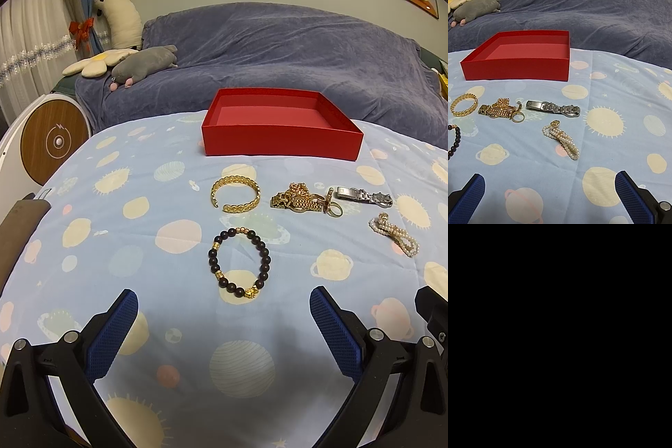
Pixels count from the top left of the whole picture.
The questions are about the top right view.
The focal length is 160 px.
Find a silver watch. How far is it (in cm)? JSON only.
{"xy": [553, 108], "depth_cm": 25.2}
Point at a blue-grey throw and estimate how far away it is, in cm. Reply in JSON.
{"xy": [587, 8], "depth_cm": 92.3}
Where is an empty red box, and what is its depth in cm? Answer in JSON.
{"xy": [517, 68], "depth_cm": 30.2}
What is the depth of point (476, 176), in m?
0.099
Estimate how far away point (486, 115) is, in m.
0.253
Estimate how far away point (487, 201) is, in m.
0.158
